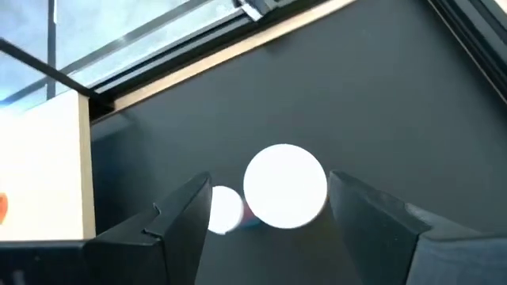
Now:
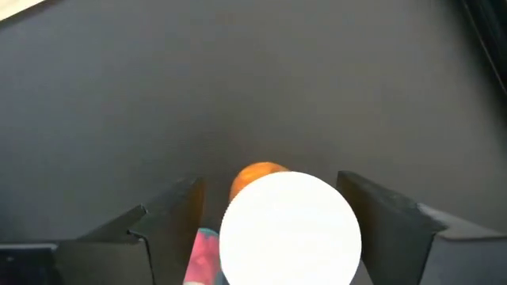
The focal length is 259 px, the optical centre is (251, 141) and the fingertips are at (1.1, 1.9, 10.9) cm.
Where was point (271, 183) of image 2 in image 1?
[270, 152]
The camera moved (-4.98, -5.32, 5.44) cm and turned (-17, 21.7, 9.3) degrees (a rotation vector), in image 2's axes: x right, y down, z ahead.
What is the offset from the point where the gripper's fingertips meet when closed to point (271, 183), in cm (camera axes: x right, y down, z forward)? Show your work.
Match in image 1: (270, 152)
Lens distortion: small
Corrected for the turn = (270, 152) rotated by (17, -21.7, -9.3) degrees = (163, 77)
Disparity in x = 163 − 271 = -108 px
Pixels from centre = 163 − 251 = -88 px
Depth = (focal length × move right − pixels from centre × move ahead) ÷ disparity = (259 × (-4.98) − (-88) × 5.44) ÷ (-108) = (-1289.82 − (-478.72)) ÷ (-108) = -811.1 ÷ (-108) = 7.5 cm
Right of the camera = (x − centre x) × depth ÷ focal length = (271 − 251) × 7.5 ÷ 259 = 0.6 cm
Down from the camera = (y − centre y) × depth ÷ focal length = (183 − 141) × 7.5 ÷ 259 = 1.2 cm
Offset = (right, down, depth) − fingertips = (0.6, 1.2, 7.5) − (1.1, 1.9, 10.9) = (-0.5, -0.7, -3.4) cm
Between the fingers? maybe
